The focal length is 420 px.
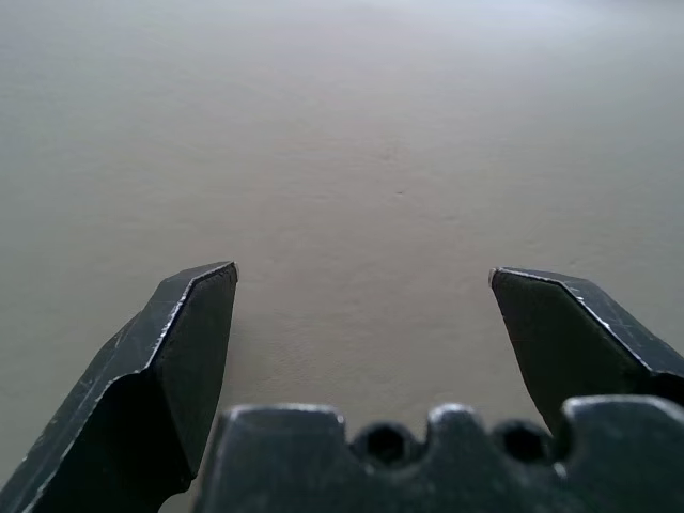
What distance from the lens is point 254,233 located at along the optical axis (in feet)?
0.430

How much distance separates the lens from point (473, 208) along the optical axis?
0.508 feet

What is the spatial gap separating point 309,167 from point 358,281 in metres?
0.051

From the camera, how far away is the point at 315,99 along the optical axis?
0.588 ft

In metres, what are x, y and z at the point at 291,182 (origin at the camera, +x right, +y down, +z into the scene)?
(-0.016, -0.026, 0.148)

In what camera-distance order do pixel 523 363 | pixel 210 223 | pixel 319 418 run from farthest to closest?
pixel 210 223, pixel 523 363, pixel 319 418

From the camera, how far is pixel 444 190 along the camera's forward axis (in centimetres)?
15.9

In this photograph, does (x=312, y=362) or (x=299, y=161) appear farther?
(x=299, y=161)

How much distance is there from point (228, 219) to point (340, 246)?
0.036m

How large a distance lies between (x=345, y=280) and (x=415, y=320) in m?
0.023

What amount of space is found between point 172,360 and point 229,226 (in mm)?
74

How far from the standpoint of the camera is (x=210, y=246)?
125mm

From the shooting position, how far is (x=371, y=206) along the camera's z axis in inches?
5.81

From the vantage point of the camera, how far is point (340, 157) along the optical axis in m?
0.160

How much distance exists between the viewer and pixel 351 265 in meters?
0.130

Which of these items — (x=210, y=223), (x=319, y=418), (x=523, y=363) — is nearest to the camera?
(x=319, y=418)

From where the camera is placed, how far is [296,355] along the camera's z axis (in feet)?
0.359

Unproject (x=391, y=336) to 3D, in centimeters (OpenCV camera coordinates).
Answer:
(1.5, 2.2, 11.7)

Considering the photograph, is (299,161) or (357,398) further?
(299,161)

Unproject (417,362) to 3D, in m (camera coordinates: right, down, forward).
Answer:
(0.022, 0.029, 0.113)

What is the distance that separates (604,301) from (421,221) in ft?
0.263

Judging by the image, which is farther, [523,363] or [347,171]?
[347,171]
